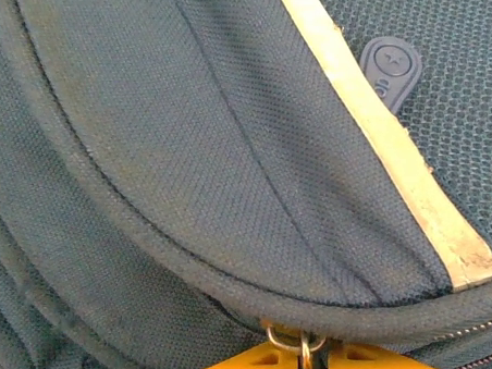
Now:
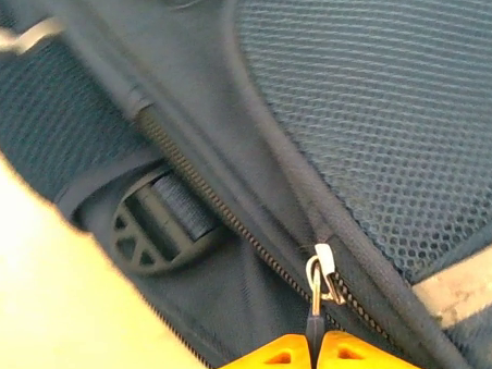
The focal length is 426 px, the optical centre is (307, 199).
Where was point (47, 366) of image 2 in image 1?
out of view
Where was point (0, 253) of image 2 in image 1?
out of view
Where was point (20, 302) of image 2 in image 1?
out of view
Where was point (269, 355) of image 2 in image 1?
on the gripper
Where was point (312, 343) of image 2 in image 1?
on the gripper
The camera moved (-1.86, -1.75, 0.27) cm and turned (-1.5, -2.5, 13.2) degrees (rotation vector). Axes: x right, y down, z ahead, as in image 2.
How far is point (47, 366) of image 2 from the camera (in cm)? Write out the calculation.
In image 1: out of view, so can't triangulate
Depth by eye ≈ 16.3 cm
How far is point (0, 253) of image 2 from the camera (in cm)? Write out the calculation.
In image 1: out of view, so can't triangulate
Depth by eye ≈ 17.3 cm
